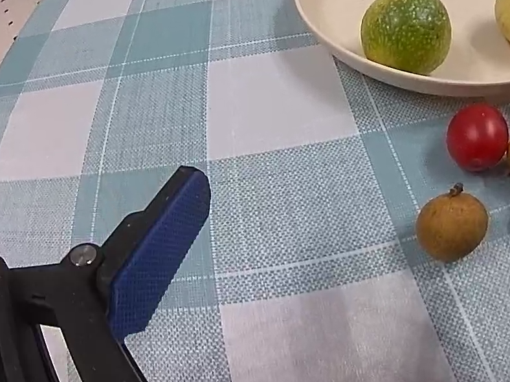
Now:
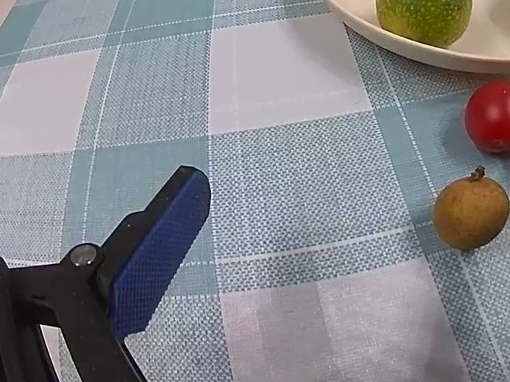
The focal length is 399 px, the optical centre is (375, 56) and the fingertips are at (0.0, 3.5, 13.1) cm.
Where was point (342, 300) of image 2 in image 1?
[333, 309]
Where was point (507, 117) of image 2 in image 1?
[486, 138]
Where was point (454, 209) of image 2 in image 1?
[434, 222]
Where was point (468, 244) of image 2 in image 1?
[449, 256]
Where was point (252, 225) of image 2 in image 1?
[249, 243]
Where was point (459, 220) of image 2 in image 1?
[439, 232]
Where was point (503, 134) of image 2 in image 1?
[482, 154]
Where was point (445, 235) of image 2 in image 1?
[427, 248]
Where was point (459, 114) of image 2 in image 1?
[441, 136]
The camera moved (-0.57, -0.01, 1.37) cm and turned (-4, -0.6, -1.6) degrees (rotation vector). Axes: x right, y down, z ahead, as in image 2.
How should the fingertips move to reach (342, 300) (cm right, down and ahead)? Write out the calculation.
Match in image 1: (333, 309)
Lens distortion: too large to triangulate
Depth ≈ 12.6 cm
Right of the camera ≈ -1.2 cm
Down from the camera ≈ 9.0 cm
Offset = (right, down, depth) - fingertips = (-1.2, 9.0, 12.6) - (0.0, 3.5, 13.1) = (-1.2, 5.5, -0.5) cm
Between the fingers? no
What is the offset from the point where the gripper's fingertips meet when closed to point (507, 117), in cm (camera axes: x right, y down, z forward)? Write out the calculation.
Match in image 1: (486, 138)
Lens distortion: too large to triangulate
Depth ≈ 16.2 cm
Right of the camera ≈ 5.6 cm
Down from the camera ≈ 2.6 cm
Offset = (right, down, depth) - fingertips = (5.6, 2.6, 16.2) - (0.0, 3.5, 13.1) = (5.6, -0.9, 3.1) cm
Between the fingers? no
